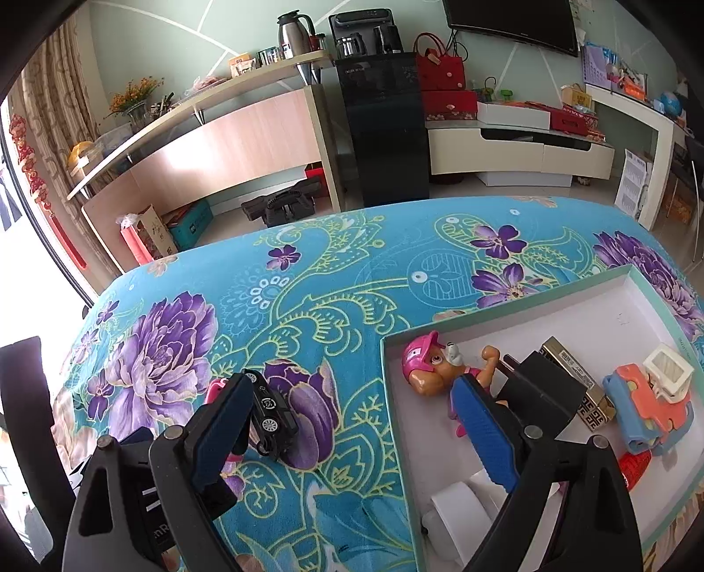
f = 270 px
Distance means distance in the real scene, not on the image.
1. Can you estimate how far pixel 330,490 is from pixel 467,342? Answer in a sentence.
They're about 14.5 centimetres apart.
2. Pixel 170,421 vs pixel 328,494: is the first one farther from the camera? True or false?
true
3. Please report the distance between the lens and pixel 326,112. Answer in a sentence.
I'd say 98.6 centimetres.
